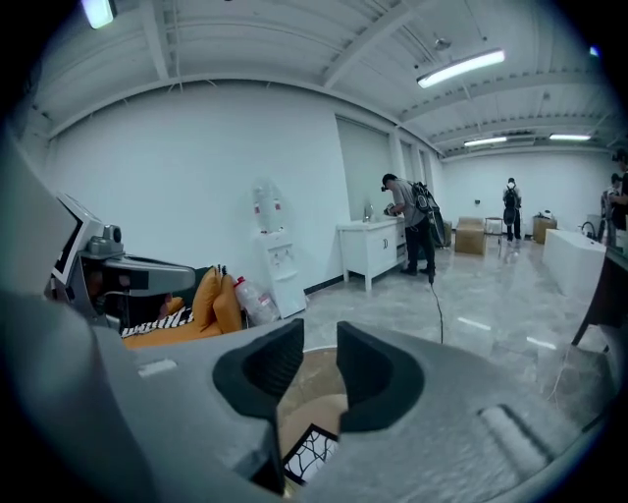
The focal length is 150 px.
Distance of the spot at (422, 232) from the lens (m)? The depth is 1.733 metres.
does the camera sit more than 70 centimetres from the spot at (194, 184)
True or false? True
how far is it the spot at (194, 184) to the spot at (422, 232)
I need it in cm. About 268.1 centimetres apart.
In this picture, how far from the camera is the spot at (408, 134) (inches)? Roughly 106.0 inches from the viewpoint.
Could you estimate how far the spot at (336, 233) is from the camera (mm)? It's roughly 1961 millimetres from the lens.
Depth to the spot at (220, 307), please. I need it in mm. That's 806 millimetres.
